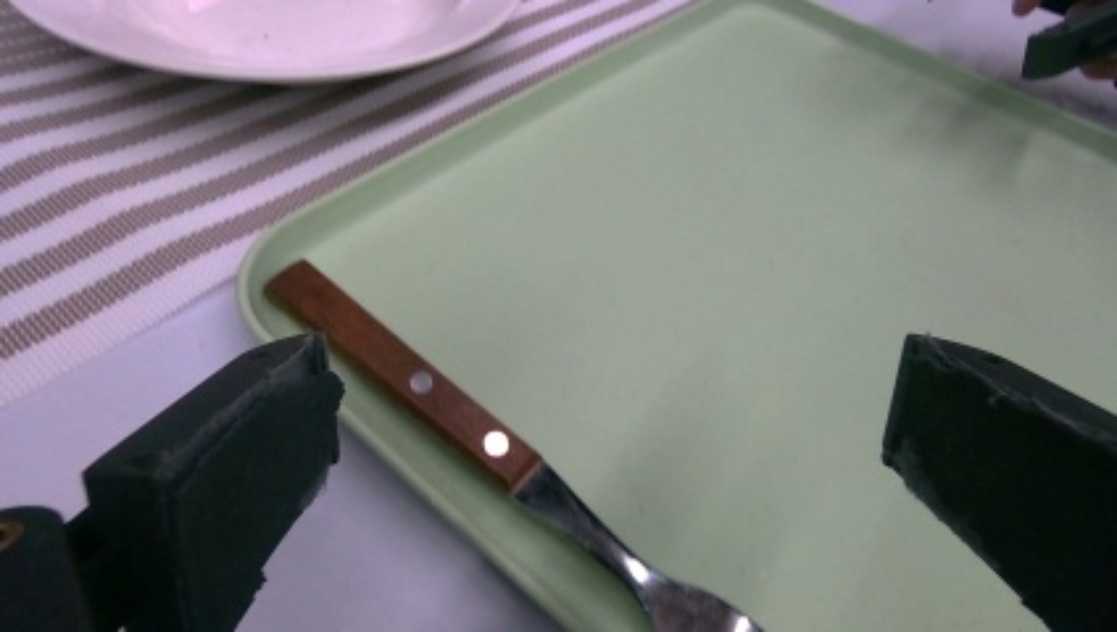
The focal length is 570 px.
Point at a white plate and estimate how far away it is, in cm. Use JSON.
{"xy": [248, 40], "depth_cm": 25.6}
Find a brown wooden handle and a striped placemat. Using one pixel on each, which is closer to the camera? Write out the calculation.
Brown wooden handle: at (301, 288), depth ~ 17.5 cm
Striped placemat: at (162, 164), depth ~ 21.0 cm
Compare the depths: 17.5 < 21.0
Answer: brown wooden handle
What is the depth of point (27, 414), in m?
0.149
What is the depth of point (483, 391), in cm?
17.1
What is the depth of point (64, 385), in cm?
15.5
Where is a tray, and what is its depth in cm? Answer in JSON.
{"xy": [662, 254], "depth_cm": 21.8}
